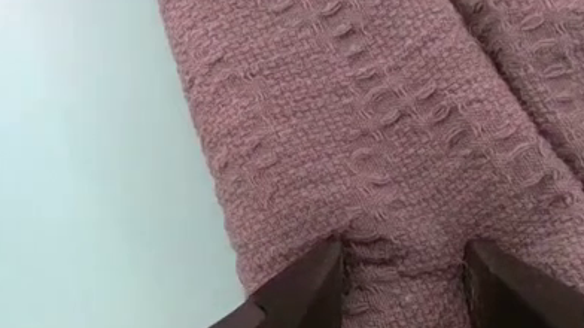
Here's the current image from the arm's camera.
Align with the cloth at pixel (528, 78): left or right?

right

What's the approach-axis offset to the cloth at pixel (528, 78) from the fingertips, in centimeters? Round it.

3

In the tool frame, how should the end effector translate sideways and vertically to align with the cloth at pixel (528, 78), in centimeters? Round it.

4 right; 4 up

